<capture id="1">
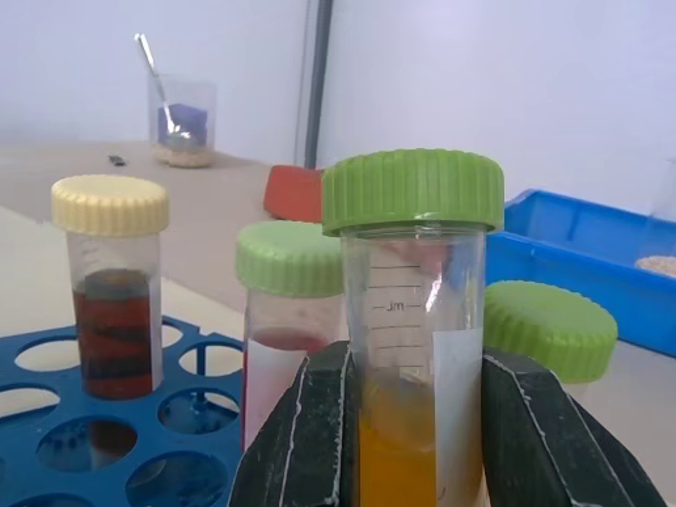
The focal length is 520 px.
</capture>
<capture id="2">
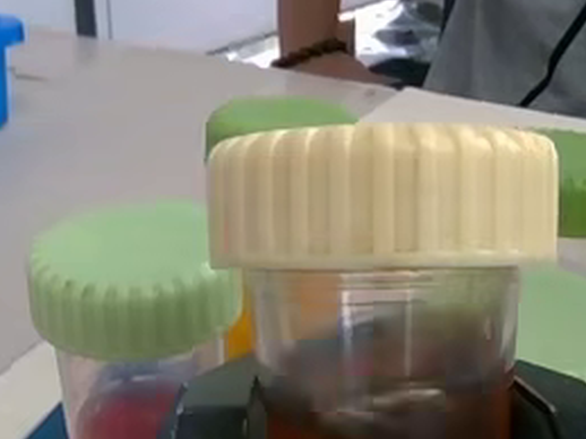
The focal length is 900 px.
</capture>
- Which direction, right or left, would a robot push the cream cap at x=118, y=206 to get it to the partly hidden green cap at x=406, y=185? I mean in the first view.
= right
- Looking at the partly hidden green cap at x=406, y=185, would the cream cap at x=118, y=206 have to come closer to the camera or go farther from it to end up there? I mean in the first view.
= closer
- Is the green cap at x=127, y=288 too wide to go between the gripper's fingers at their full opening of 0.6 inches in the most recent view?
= Yes.
